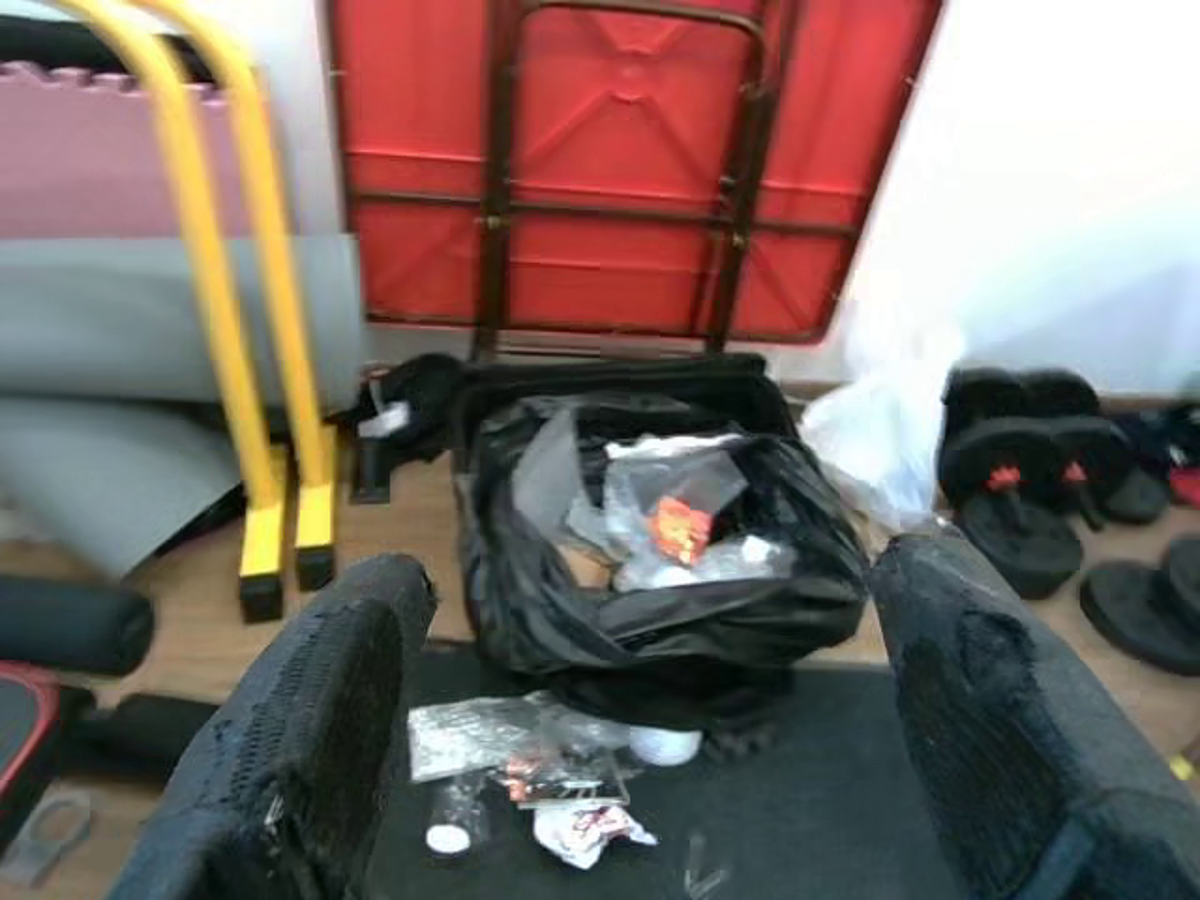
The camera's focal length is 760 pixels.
(1) Determine the physical width of the black bag located at [702, 645]. (in centimetres)
Solution: 47.4 cm
(2) How much distance separates the camera from the black bag located at [702, 645] (centimetres)?
Solution: 80.6 cm
